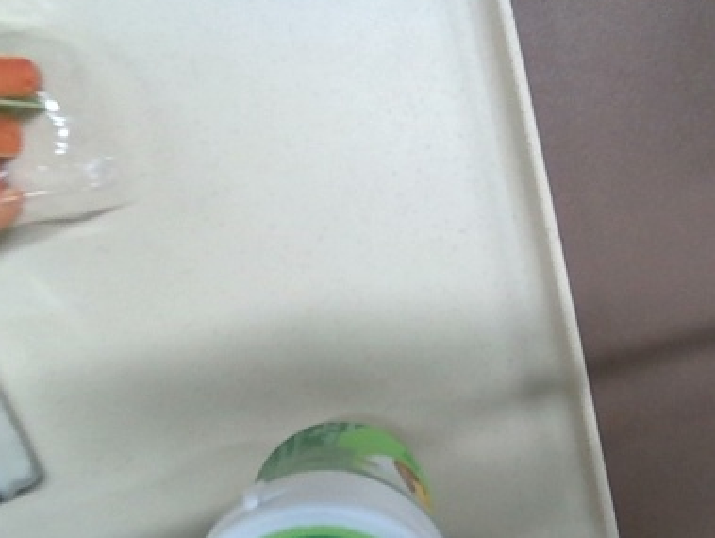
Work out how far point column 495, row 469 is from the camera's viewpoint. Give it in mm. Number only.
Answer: 226
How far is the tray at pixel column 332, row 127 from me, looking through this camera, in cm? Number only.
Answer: 22.1
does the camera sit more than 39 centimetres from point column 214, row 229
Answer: No
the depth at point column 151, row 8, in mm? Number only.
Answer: 221
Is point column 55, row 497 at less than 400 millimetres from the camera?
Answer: Yes
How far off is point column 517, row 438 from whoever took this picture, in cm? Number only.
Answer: 22.5
